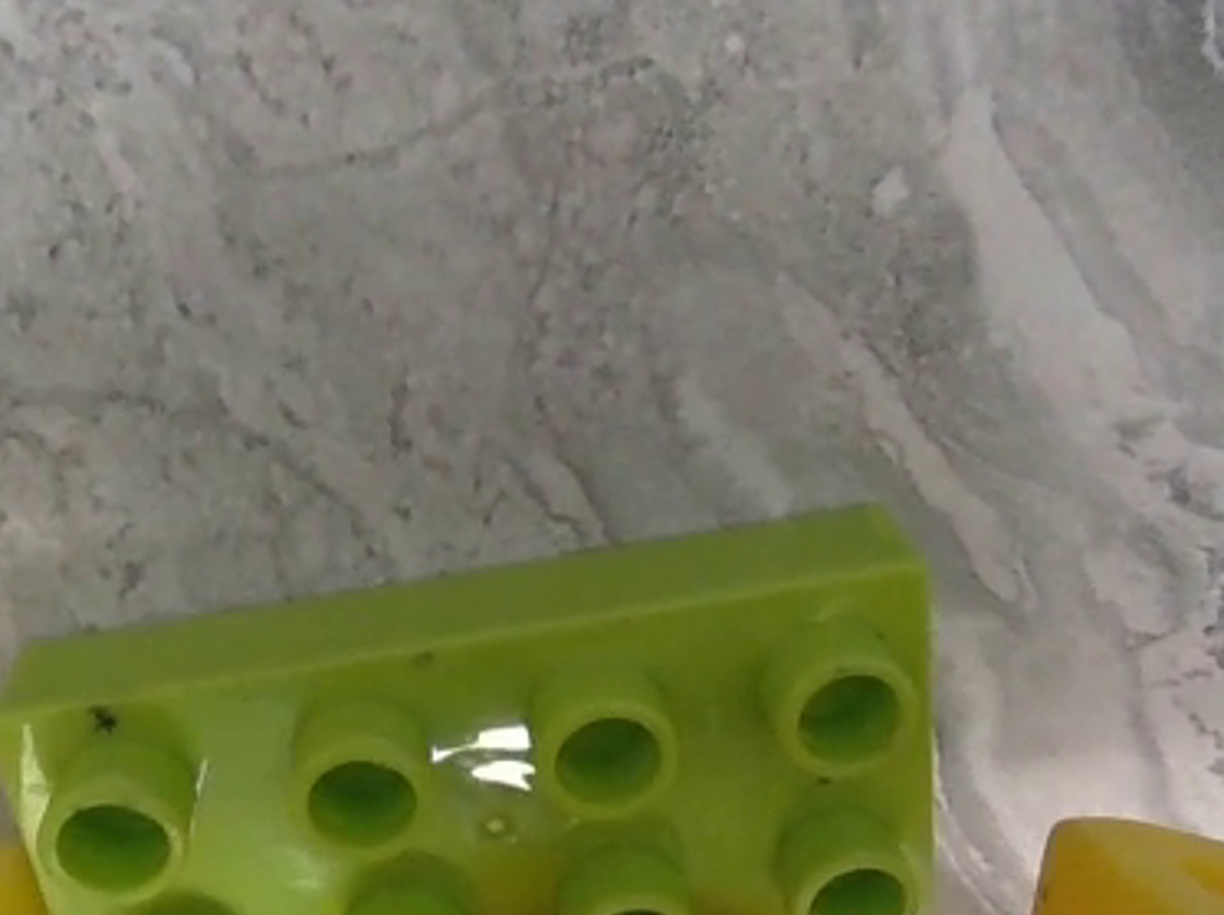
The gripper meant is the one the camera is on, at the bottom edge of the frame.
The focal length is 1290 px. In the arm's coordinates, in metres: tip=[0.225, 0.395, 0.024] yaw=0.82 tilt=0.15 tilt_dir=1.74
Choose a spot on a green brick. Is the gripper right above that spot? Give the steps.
Green brick: at (375, 811)
Spot straight below the gripper: (550, 889)
Offset right in the picture: about -0.011 m
Offset up in the picture: about 0.010 m
Picture right, in the arm's axes = (cos(yaw), sin(yaw)) = (cos(0.82), sin(0.82)) = (0.682, 0.731)
Picture up, in the arm's axes = (-sin(yaw), cos(yaw)) = (-0.731, 0.682)
Move = offset right * picture right + offset up * picture up = -0.011 * (0.682, 0.731) + 0.010 * (-0.731, 0.682) = (-0.015, -0.001) m
New position = tip + move = (0.225, 0.395) + (-0.015, -0.001) = (0.210, 0.394) m
Length of the move = sqrt((-0.015)^2 + (-0.001)^2) = 0.015 m
Lined up (within 0.02 m)? 0.015 < 0.02, so yes
